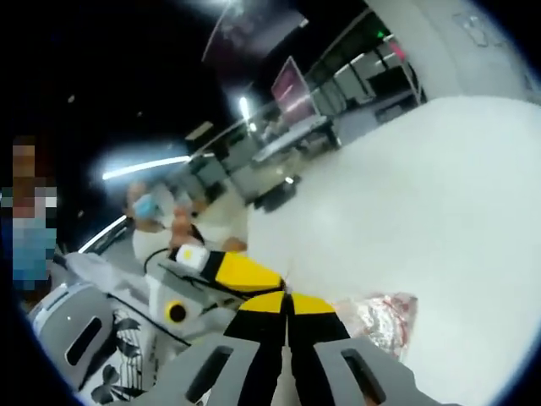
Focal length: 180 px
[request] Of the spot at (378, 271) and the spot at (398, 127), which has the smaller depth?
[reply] spot at (378, 271)
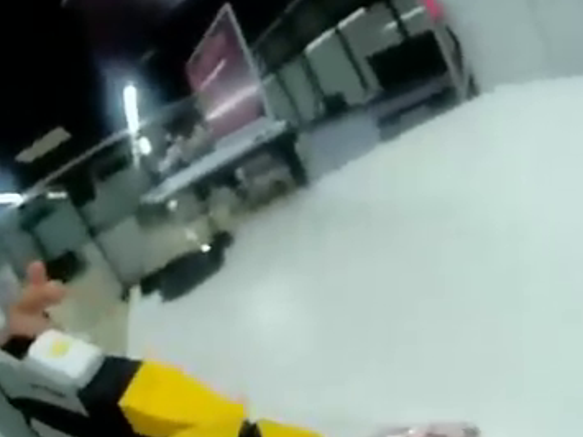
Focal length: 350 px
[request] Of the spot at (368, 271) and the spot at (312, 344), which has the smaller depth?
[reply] spot at (312, 344)
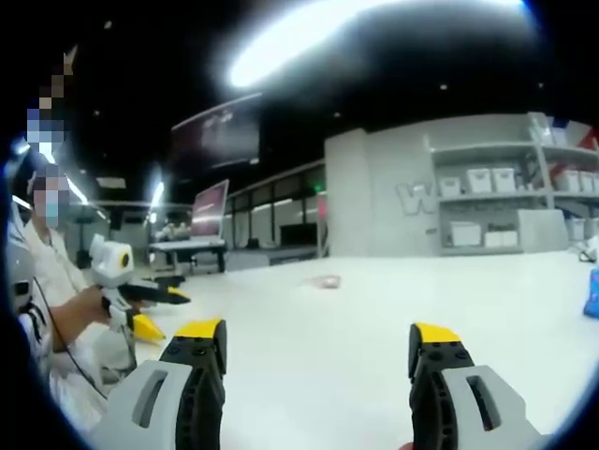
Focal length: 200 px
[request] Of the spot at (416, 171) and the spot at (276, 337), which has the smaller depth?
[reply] spot at (276, 337)
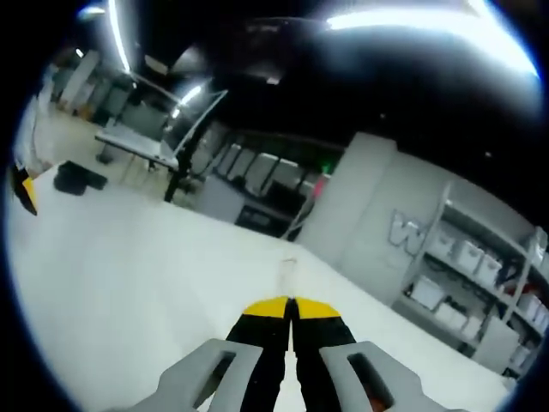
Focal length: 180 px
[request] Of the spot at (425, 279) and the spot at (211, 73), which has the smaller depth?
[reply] spot at (211, 73)
